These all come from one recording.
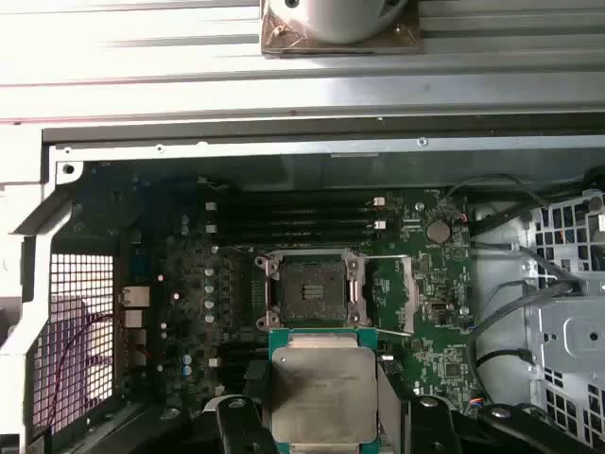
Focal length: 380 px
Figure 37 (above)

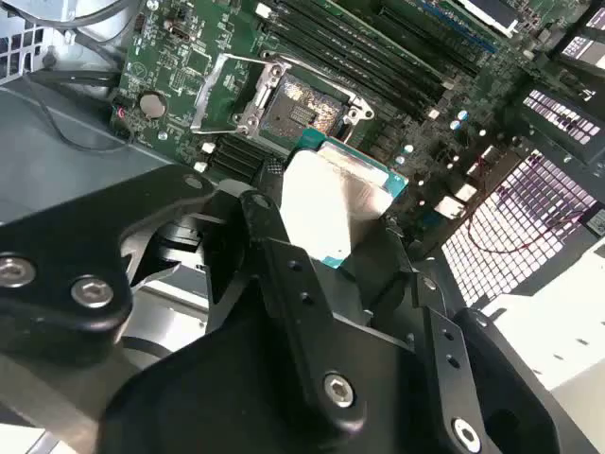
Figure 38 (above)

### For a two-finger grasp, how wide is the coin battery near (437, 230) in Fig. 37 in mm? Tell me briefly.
23 mm or so.

